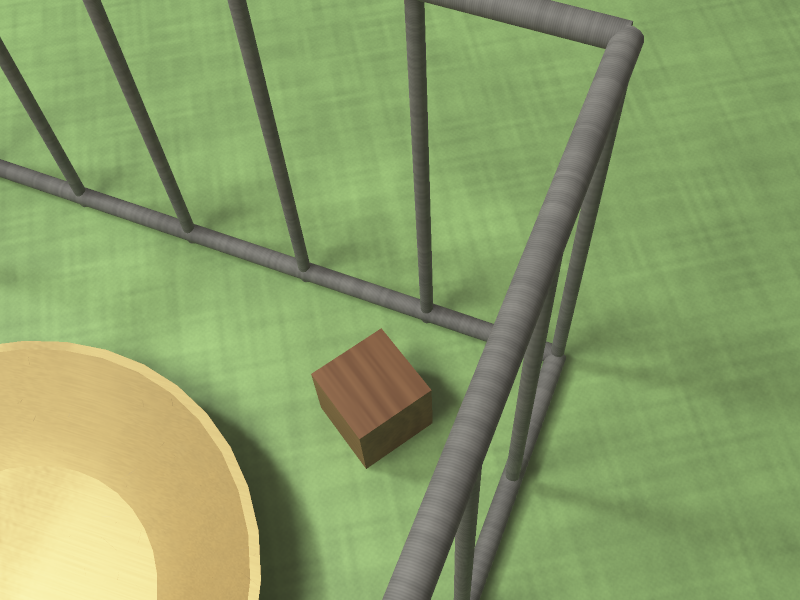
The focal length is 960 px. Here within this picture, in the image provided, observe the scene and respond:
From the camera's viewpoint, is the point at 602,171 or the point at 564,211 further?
the point at 602,171

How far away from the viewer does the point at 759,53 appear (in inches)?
15.15

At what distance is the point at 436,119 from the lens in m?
0.376

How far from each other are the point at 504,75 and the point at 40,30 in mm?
198

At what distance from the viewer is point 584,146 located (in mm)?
175

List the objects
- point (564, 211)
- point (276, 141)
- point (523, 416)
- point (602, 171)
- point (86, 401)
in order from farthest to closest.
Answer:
point (86, 401) > point (276, 141) > point (523, 416) > point (602, 171) > point (564, 211)

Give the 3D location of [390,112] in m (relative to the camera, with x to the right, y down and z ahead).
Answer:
(-0.004, -0.074, 0.378)

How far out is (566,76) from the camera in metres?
0.383

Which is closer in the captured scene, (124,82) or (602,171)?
(602,171)

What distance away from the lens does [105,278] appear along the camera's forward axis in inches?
13.64

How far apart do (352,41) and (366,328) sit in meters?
0.135

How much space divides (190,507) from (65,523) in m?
0.042

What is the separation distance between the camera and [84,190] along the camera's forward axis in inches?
14.02

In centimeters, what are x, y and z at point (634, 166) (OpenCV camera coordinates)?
(8.8, -5.0, 36.0)

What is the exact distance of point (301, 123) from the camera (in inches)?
14.87

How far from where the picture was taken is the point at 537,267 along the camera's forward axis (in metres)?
0.163

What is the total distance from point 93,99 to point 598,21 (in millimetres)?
259
